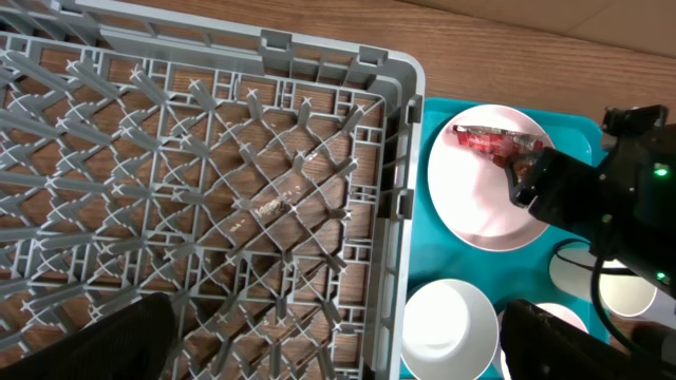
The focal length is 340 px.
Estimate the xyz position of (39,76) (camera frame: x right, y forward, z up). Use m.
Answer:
(-0.306, 0.347, 0.117)

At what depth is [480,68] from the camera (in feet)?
1.535

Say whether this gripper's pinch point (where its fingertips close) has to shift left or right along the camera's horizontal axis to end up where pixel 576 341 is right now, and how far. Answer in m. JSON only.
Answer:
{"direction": "right", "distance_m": 0.049}

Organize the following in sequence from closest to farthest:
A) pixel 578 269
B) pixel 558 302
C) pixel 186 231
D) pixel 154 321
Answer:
pixel 154 321 < pixel 186 231 < pixel 578 269 < pixel 558 302

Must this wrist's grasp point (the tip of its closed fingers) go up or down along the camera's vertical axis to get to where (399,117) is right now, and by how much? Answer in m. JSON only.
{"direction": "up", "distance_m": 0.112}

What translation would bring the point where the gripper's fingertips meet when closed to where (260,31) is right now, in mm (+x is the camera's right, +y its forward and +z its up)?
(-73, 226, 184)

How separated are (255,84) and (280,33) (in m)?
0.095

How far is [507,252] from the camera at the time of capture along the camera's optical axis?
45.0 centimetres

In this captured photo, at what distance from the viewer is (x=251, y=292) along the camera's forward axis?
0.383m

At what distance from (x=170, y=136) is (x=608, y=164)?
44.3 cm

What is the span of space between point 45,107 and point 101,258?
172 mm

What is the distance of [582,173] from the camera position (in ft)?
1.047

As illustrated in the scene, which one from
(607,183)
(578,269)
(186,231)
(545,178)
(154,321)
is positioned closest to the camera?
(154,321)

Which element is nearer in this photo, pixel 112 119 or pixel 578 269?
pixel 112 119

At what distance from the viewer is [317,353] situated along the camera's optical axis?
0.388 metres

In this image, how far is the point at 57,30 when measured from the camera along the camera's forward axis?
35.4cm

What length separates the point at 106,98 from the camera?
0.372 meters

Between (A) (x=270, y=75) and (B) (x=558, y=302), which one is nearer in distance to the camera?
(A) (x=270, y=75)

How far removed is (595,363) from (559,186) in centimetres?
31.0

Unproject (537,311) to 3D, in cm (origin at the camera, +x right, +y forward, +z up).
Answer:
(4.8, 8.2, -2.9)

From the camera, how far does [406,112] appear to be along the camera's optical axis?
13.88 inches

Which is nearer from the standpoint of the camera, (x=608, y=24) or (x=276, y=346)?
(x=276, y=346)

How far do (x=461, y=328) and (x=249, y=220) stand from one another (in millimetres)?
288

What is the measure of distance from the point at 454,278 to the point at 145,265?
36.3 cm

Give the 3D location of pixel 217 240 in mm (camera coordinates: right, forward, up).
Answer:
(-136, 381, -55)

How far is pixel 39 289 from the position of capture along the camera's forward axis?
13.74 inches

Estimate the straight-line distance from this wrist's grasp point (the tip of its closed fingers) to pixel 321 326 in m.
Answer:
0.324
